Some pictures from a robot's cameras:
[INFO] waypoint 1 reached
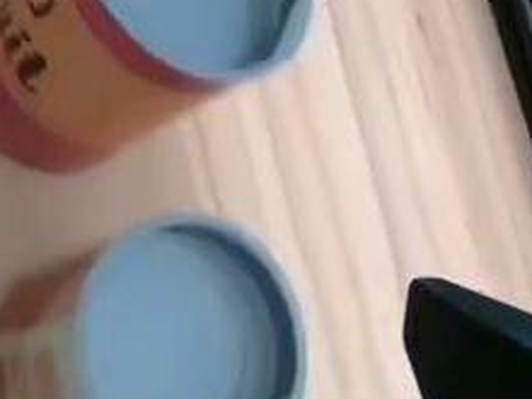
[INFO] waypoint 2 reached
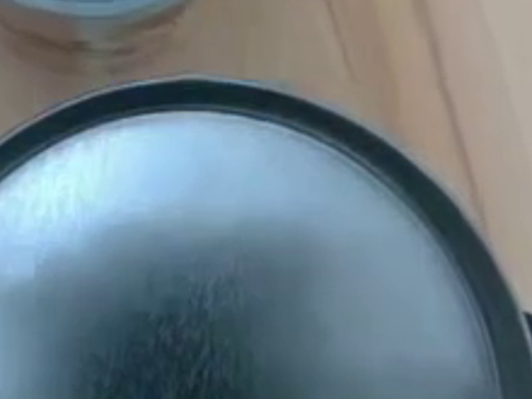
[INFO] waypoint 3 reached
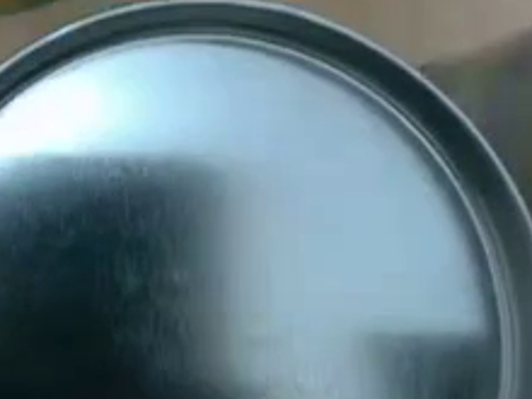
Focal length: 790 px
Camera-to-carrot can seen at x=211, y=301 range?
7.8 cm
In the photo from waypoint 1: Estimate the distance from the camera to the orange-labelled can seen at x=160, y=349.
18.2 cm
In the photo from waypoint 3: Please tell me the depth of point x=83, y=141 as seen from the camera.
7.5 cm
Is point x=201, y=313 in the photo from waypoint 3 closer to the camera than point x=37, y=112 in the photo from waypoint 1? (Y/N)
Y
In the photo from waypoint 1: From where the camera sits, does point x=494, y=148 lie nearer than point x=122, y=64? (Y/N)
N
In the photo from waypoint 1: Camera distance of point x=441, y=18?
45.2 cm
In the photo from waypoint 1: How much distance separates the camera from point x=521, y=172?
46.6 cm
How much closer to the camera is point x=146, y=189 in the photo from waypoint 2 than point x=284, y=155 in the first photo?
27.1 cm
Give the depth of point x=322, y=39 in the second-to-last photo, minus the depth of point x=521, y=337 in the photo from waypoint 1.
15.5 cm
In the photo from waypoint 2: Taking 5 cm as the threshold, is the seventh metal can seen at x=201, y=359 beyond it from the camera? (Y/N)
Y
